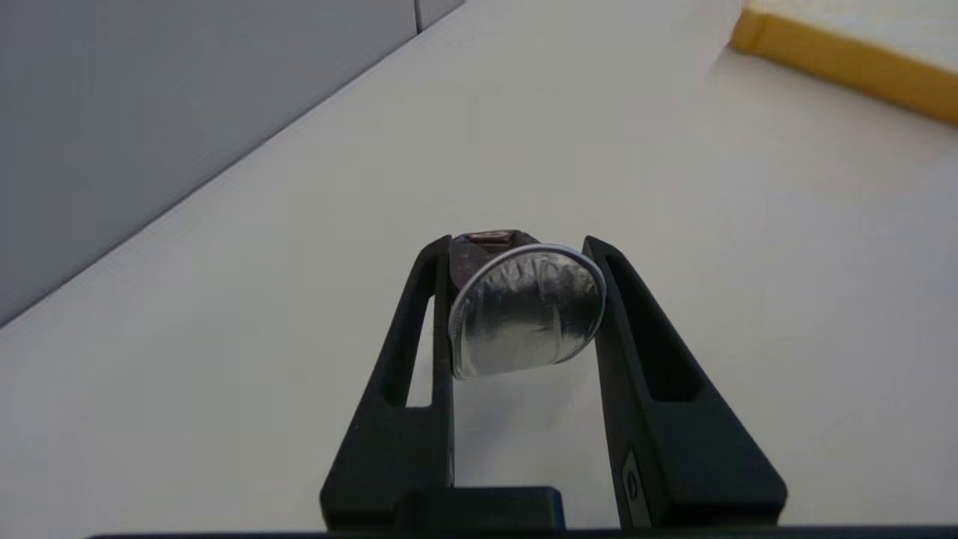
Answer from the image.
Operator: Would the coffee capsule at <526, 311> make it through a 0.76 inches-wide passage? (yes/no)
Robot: no
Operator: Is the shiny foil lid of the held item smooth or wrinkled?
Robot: Wrinkled
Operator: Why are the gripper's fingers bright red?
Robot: The gripper's fingers are actually black, not red.
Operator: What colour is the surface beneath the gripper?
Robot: White
